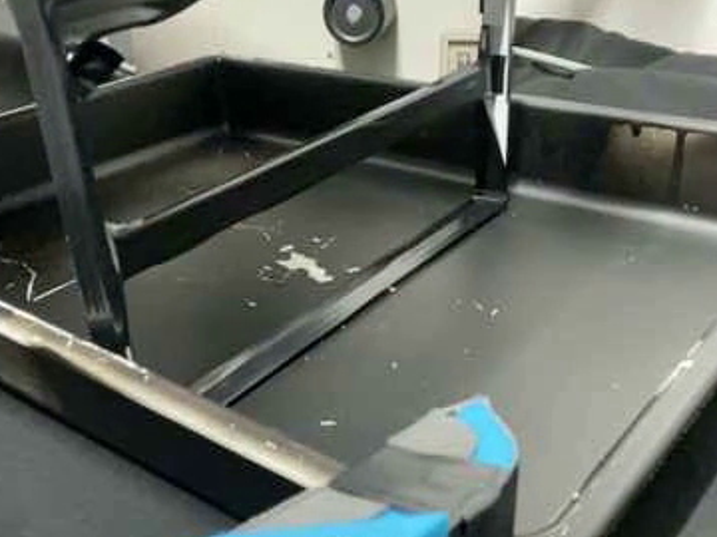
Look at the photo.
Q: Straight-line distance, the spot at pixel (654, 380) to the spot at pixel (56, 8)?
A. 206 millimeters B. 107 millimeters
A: A.
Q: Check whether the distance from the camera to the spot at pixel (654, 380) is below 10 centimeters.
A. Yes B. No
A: B.
